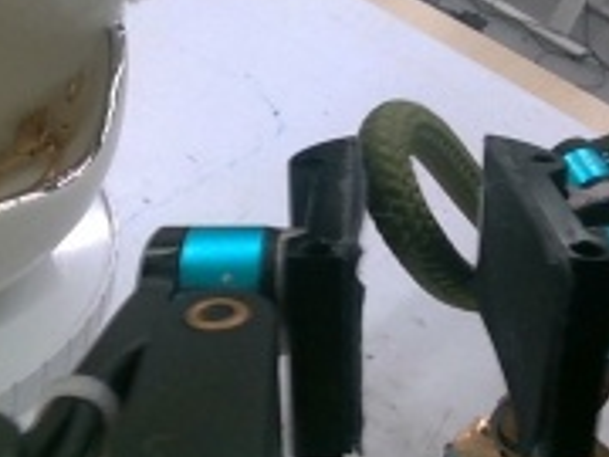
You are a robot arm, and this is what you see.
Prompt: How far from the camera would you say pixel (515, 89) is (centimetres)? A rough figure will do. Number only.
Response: 50

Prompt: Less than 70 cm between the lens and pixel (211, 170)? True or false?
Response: True.

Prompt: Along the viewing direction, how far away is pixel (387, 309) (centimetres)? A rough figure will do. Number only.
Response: 29

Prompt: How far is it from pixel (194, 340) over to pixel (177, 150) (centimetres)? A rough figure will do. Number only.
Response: 26

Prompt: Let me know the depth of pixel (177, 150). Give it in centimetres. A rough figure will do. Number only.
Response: 33

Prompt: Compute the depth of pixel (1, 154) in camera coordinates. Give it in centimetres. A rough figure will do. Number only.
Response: 23

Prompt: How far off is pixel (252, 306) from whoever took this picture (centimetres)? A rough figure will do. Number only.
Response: 8

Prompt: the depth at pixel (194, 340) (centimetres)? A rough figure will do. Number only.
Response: 7

